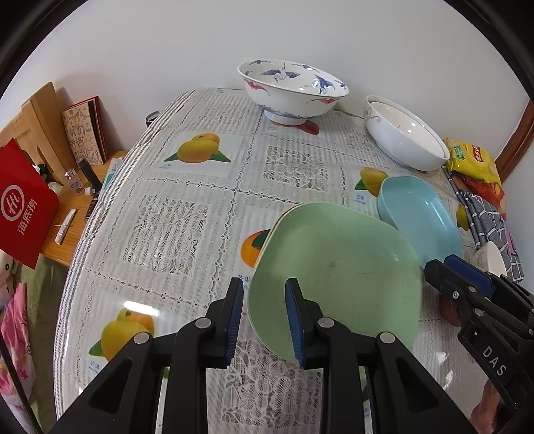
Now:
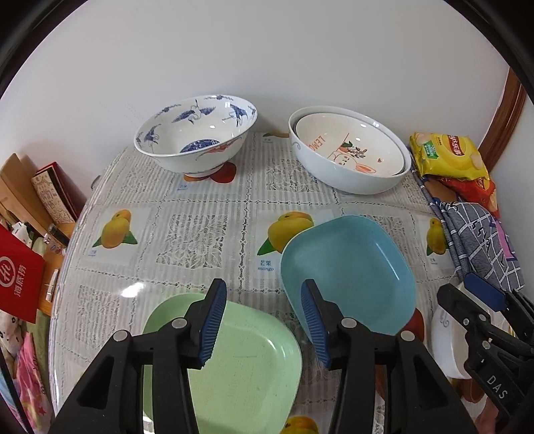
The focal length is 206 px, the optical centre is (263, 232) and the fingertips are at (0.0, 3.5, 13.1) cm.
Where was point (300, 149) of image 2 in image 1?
[380, 122]
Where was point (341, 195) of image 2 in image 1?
[399, 167]
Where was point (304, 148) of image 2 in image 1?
[384, 121]
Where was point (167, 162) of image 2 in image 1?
[276, 96]
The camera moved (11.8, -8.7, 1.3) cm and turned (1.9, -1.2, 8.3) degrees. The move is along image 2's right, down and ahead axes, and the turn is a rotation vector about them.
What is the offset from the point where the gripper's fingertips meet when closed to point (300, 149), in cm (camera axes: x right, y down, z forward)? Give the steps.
Same point in image 1: (380, 122)
Lens distortion: too large to triangulate
Depth by eye ~ 24.4 cm
Right of the camera ~ 4.7 cm
Down from the camera ~ -10.5 cm
Offset = (right, down, depth) - fingertips = (4.7, -10.5, 24.4) - (0.0, 3.5, 13.1) = (4.7, -14.0, 11.3) cm
Between the fingers? no
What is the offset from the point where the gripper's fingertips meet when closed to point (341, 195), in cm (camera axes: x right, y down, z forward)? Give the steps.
Same point in image 1: (399, 167)
Lens distortion: too large to triangulate
Depth by eye ~ 28.2 cm
Right of the camera ~ 11.4 cm
Down from the camera ~ -5.4 cm
Offset = (right, down, depth) - fingertips = (11.4, -5.4, 28.2) - (0.0, 3.5, 13.1) = (11.4, -8.9, 15.1) cm
Between the fingers? no
